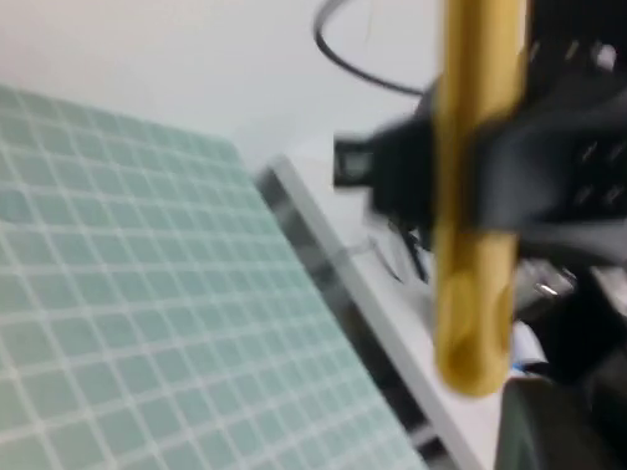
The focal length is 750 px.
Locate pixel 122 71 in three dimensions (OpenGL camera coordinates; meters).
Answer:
(-0.197, 0.169, -0.772)

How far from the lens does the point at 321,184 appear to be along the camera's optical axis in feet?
3.85

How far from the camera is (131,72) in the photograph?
0.78 metres

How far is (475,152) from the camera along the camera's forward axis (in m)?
0.20

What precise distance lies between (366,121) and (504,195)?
3.223ft

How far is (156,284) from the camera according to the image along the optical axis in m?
0.71

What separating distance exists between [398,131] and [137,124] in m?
0.72

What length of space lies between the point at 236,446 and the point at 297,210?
516 mm

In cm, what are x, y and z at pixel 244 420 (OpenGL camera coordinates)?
(-6.4, -17.2, -69.1)

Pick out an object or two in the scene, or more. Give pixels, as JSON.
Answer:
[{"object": "yellow shaft", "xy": [483, 35]}]

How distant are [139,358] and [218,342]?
123 millimetres

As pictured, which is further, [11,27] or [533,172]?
[11,27]

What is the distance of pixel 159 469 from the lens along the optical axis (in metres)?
0.56

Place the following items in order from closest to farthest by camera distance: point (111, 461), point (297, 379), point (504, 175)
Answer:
point (504, 175)
point (111, 461)
point (297, 379)

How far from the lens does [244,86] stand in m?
0.92

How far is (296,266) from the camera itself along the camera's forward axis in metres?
1.00

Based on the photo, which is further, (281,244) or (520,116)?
(281,244)

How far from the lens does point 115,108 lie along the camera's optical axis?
2.681 feet
